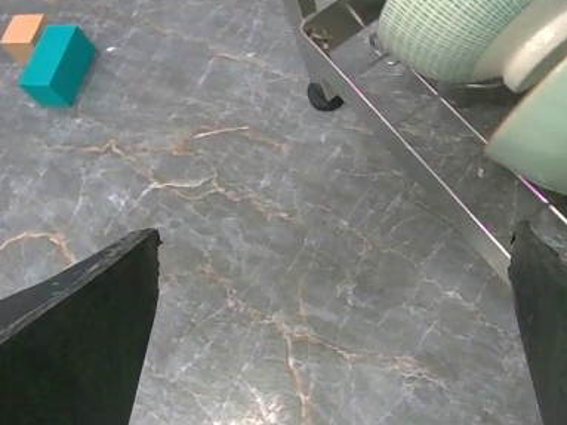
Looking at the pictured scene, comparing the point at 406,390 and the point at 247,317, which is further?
the point at 247,317

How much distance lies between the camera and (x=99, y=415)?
0.117 metres

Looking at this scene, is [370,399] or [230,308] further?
[230,308]

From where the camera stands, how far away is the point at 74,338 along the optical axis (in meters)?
0.105

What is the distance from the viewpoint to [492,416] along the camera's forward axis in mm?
281

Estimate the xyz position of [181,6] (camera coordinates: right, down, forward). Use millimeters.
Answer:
(-71, -145, 447)

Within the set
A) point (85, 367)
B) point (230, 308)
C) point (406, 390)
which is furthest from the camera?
point (230, 308)

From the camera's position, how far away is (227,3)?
0.437m

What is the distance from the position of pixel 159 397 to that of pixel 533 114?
0.227m

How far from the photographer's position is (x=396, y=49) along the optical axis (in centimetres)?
26.0

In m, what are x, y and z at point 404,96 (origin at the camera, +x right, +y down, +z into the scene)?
(0.069, -0.066, 0.357)

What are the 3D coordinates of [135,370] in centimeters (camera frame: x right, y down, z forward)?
(-3.0, 3.2, 13.6)

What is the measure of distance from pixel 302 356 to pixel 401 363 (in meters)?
0.048

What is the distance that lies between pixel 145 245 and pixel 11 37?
0.360 m

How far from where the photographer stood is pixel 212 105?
0.402 metres

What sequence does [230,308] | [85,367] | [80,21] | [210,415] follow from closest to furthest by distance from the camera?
1. [85,367]
2. [210,415]
3. [230,308]
4. [80,21]

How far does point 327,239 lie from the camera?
1.117 feet

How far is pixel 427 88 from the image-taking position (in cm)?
35.3

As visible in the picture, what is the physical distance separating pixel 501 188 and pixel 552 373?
0.216m

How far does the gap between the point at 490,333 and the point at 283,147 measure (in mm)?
156

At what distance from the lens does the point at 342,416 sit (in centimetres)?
30.0

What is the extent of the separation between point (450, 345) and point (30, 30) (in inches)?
13.42

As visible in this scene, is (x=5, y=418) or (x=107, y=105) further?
(x=107, y=105)
